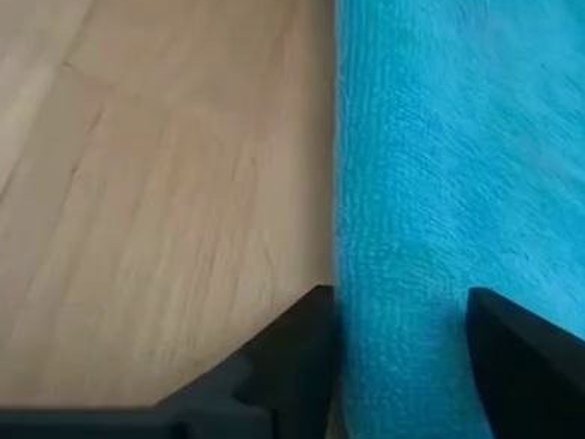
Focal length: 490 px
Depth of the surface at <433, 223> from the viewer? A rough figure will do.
approx. 11 cm
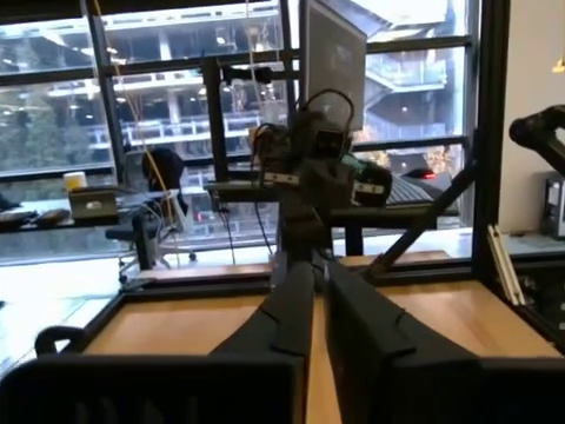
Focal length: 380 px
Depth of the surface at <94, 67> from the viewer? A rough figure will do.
approx. 319 cm
